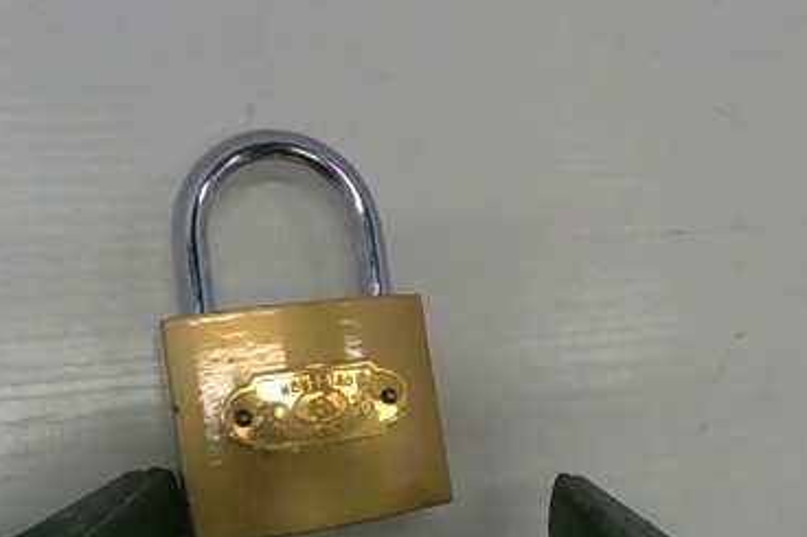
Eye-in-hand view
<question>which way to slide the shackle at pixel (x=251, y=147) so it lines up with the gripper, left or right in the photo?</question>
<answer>Right</answer>
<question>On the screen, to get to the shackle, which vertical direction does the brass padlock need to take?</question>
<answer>Up</answer>
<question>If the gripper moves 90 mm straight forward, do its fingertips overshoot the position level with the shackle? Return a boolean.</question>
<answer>True</answer>
